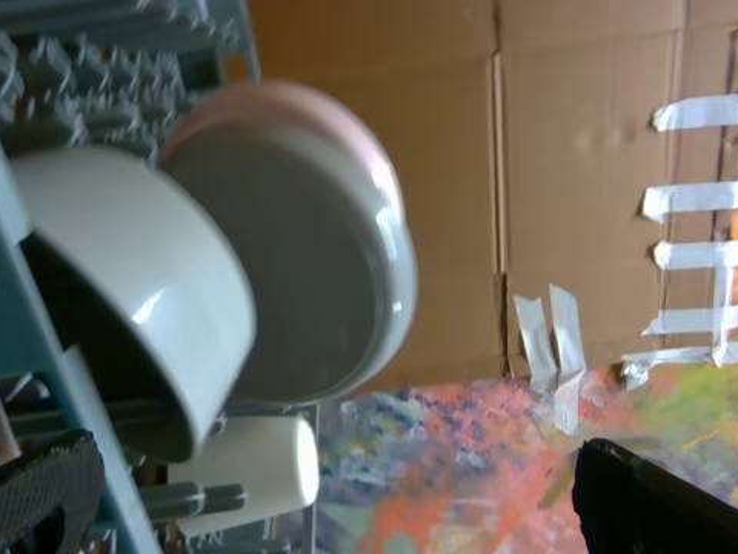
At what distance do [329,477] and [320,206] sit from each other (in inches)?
37.43

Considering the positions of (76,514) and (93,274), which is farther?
(93,274)

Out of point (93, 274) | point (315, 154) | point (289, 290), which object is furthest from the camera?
point (289, 290)

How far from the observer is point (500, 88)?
837mm

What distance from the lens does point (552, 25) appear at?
814 millimetres

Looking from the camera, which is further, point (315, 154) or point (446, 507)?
point (446, 507)

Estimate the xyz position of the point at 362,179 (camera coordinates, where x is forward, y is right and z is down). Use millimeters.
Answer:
(258, -4, -50)

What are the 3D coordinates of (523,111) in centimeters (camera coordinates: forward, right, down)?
(85.2, 25.8, -27.7)

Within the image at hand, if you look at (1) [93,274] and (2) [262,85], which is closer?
(1) [93,274]

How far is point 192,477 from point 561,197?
2.623 ft

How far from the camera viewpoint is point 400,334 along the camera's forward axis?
28.9 centimetres

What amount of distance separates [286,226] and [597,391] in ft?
3.165

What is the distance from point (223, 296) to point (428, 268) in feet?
2.585

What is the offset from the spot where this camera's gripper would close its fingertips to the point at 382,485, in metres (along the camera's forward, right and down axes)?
(0.996, 0.033, 0.421)

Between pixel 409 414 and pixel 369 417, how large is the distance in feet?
0.271

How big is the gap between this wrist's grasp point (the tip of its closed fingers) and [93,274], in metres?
0.073

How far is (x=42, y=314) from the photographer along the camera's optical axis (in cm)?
11.5

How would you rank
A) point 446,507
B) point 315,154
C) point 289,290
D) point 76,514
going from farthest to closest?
point 446,507 > point 289,290 > point 315,154 > point 76,514

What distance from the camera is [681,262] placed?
964mm

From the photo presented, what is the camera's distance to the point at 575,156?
88.4 cm

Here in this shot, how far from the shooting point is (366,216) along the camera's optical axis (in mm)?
256

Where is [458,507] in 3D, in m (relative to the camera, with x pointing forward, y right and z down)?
(1.121, 0.199, 0.513)

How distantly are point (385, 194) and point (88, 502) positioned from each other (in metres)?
0.208

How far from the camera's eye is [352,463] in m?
1.069

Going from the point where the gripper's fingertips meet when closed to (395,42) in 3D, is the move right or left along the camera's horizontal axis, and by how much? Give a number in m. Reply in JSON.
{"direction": "right", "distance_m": 0.048}

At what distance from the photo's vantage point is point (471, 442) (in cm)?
106.6

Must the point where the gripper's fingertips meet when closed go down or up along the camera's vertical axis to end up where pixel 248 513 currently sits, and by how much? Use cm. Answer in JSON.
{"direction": "down", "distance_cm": 11.4}
